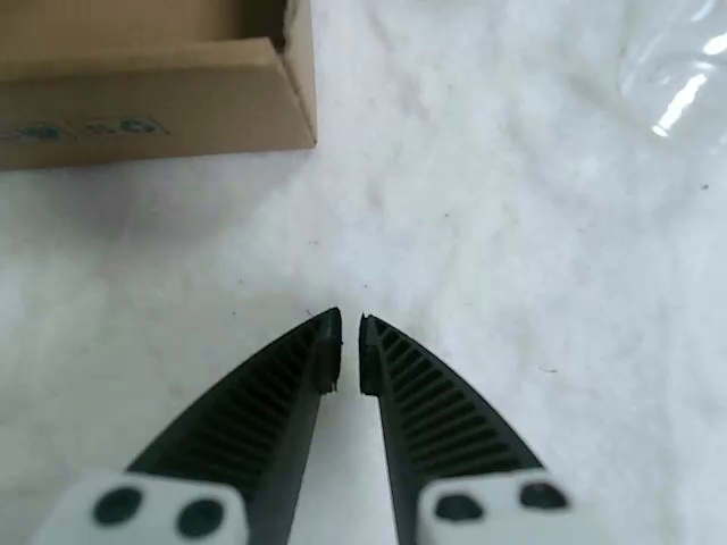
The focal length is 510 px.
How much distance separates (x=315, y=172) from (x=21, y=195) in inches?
3.75

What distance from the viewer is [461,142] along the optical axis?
0.16 m

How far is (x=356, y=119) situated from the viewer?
16.3 centimetres

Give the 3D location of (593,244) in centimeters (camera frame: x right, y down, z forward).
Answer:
(7.0, -0.6, 15.4)

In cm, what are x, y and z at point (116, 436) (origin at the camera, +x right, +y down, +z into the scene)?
(-7.2, 5.1, 15.5)

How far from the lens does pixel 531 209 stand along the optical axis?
0.516 ft

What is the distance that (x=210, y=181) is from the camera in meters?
0.16

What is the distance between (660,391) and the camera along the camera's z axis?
0.479ft

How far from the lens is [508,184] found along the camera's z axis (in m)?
0.16

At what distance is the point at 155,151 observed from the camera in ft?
0.52

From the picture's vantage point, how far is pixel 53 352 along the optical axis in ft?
0.52

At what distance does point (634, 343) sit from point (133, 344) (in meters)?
0.15

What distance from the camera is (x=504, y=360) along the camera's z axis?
0.499 feet

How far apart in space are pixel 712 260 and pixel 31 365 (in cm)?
20.6

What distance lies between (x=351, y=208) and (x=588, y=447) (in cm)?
9.7

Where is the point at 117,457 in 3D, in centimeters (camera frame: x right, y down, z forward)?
(-7.1, 5.7, 15.5)

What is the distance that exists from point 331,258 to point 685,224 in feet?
0.34

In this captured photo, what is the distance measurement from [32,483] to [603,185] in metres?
0.19
